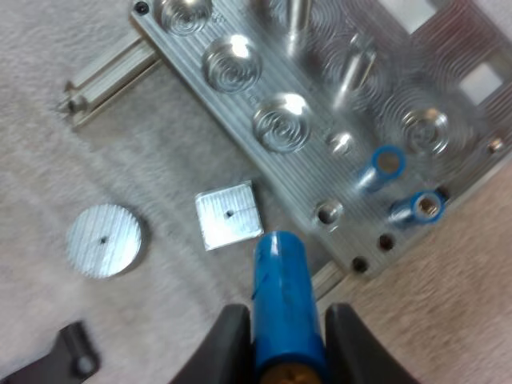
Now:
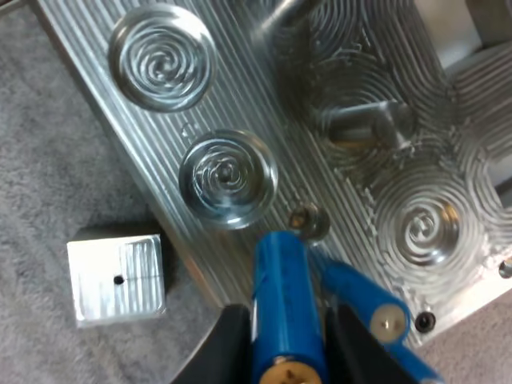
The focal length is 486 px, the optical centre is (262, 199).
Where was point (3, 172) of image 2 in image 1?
[153, 171]
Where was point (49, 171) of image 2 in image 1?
[178, 166]
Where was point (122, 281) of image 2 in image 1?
[231, 214]
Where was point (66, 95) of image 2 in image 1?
[182, 118]
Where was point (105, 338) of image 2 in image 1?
[228, 270]
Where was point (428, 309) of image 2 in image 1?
[442, 185]
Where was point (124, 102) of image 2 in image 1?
[214, 93]
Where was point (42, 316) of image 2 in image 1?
[186, 260]
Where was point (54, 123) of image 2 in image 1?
[177, 136]
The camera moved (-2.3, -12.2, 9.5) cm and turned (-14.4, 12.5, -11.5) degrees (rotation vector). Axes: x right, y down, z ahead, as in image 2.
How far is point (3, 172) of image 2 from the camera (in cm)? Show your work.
Same point in image 1: (153, 171)
Lens distortion: small
Without the rotation = (153, 171) rotated by (14.4, -12.5, 11.5) degrees = (47, 0)
Shift in y = 0 − 172 = -172 px
Pixels from centre = 0 − 199 = -199 px
Depth = (focal length × move down − pixels from centre × move ahead) / shift = (486 × (-12.2) − (-199) × 9.5) / (-172) = (-5929.2 − (-1890.5)) / (-172) = -4038.7 / (-172) = 23.5 cm
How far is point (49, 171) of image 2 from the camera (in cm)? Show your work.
Same point in image 1: (178, 166)
Lens distortion: small
Without the rotation = (178, 166) rotated by (14.4, -12.5, 11.5) degrees = (77, 2)
Shift in y = 2 − 171 = -169 px
Pixels from centre = 2 − 199 = -197 px
Depth = (focal length × move down − pixels from centre × move ahead) / shift = (486 × (-12.2) − (-197) × 9.5) / (-169) = (-5929.2 − (-1871.5)) / (-169) = -4057.7 / (-169) = 24.0 cm
